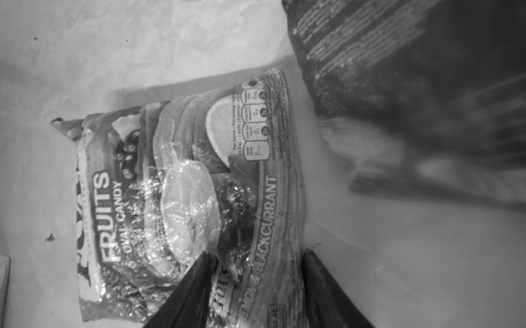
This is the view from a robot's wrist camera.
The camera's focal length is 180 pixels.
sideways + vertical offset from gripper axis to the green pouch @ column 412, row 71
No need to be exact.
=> Right by 54 mm, up by 84 mm
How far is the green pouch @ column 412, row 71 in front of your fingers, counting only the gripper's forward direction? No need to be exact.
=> Approx. 8 mm
